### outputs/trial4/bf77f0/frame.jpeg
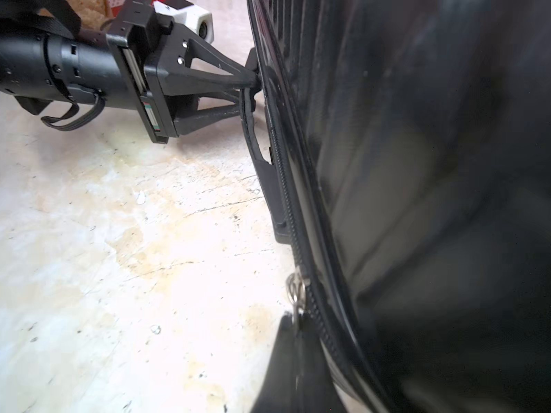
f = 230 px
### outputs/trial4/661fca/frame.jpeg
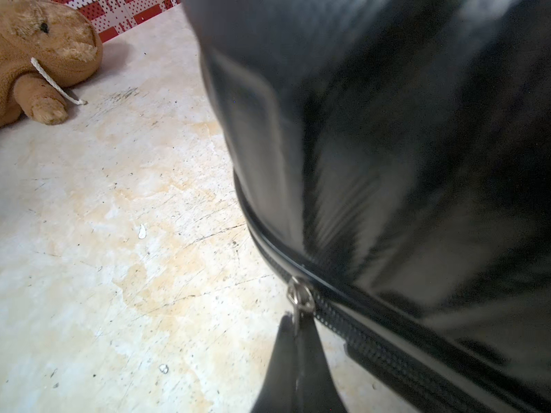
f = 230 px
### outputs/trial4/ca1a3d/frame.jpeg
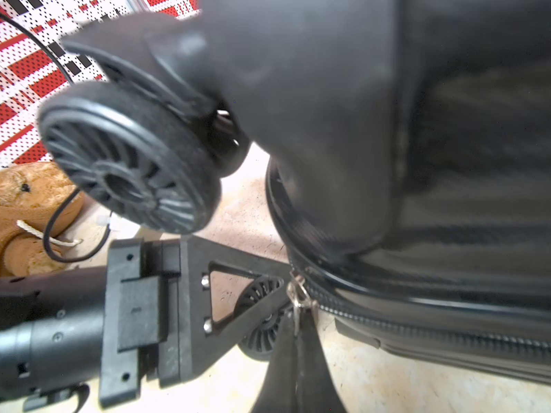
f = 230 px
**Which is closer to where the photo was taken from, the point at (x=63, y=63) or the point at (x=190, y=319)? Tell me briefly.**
the point at (x=190, y=319)

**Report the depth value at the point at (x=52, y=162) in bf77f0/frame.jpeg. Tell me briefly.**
0.28m from the camera.

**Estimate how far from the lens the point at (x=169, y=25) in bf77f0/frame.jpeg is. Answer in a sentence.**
It's roughly 0.21m from the lens.

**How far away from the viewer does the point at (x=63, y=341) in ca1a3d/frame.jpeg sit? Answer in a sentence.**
That's 0.12m.

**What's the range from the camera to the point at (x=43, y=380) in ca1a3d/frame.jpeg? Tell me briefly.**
Roughly 0.12m.

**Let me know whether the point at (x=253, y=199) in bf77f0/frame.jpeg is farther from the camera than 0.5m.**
no

